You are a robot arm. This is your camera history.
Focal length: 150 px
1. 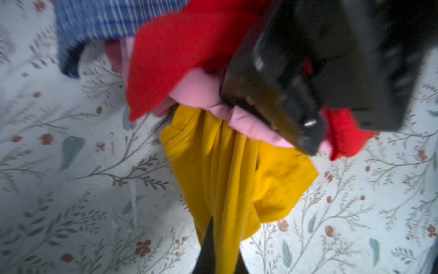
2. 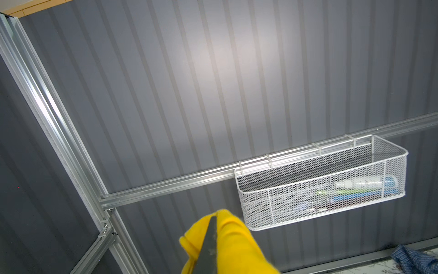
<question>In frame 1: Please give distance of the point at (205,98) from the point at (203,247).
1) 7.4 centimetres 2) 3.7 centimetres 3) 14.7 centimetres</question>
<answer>1)</answer>
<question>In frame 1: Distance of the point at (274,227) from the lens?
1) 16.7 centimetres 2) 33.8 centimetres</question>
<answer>1)</answer>
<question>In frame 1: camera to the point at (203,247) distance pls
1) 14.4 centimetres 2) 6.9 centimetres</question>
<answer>2)</answer>
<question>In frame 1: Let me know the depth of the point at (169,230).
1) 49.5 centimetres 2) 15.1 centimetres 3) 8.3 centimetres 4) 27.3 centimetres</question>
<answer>2)</answer>
